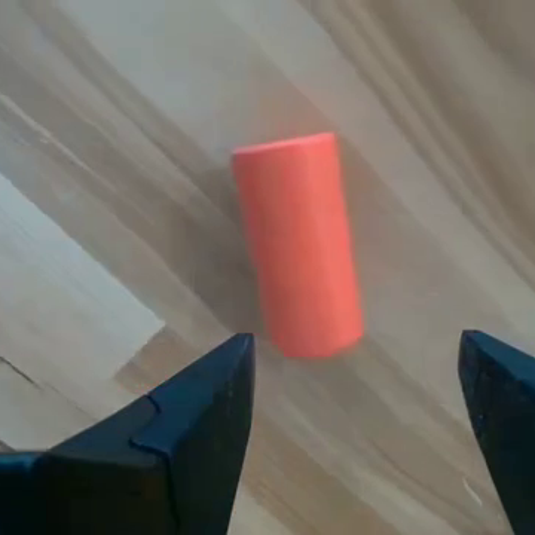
Query: how long is the red cylinder block actually, not in the image
(Unit: millimeters)
Result: Probably 63 millimeters.
Query: Determine the physical width of the red cylinder block. (Unit: millimeters)
Result: I'd say 30 millimeters.
